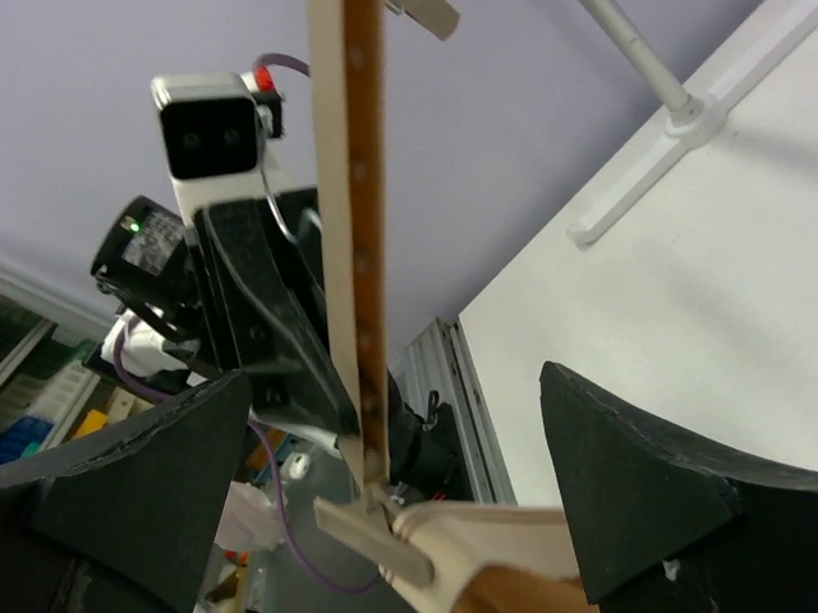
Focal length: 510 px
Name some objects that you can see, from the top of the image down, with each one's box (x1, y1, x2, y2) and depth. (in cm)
1. white metal stand: [567, 0, 818, 245], 55.1 cm
2. blue plastic object: [0, 416, 54, 465], 198.4 cm

